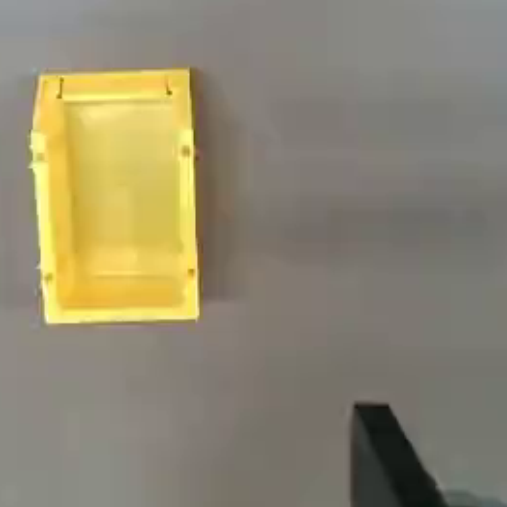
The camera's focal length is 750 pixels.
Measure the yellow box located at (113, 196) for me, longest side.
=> 186 millimeters
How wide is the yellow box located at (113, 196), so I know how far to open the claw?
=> 115 millimeters
